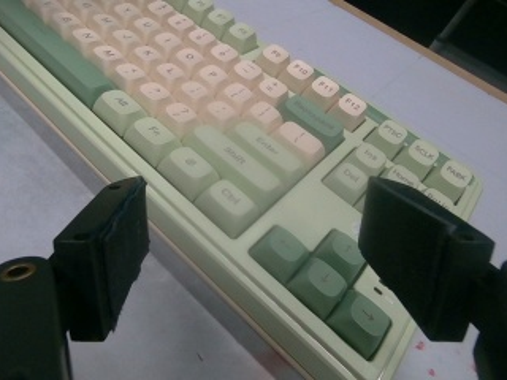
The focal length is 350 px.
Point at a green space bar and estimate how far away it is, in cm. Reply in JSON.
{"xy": [56, 54], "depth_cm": 17.3}
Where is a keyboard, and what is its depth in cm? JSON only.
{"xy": [187, 105], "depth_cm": 17.6}
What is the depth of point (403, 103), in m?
0.297
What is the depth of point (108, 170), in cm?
15.5
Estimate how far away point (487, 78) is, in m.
1.351
